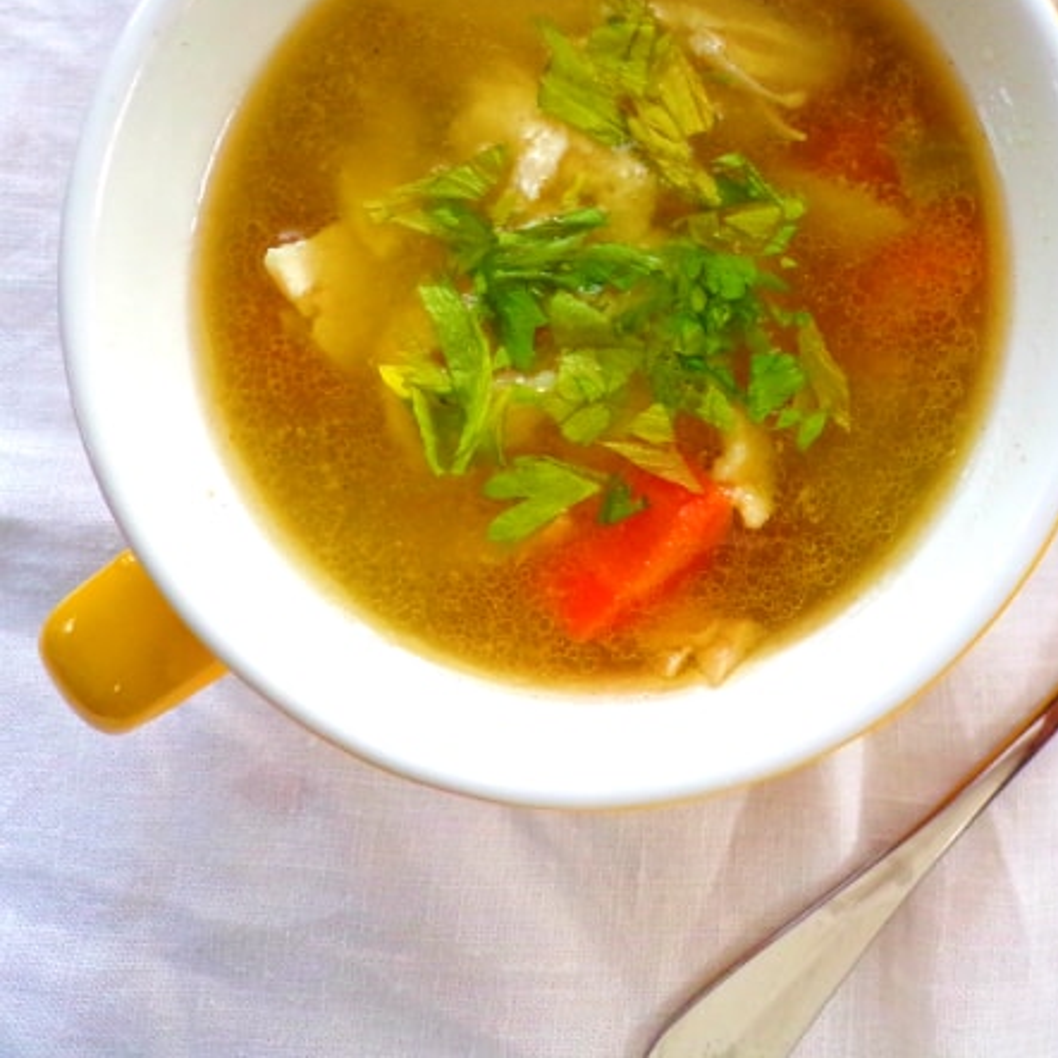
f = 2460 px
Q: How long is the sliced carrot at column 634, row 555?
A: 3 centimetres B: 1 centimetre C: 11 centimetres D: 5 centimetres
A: A: 3 centimetres
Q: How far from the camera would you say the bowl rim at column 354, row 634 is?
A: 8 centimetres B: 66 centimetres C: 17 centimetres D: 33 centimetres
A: D: 33 centimetres
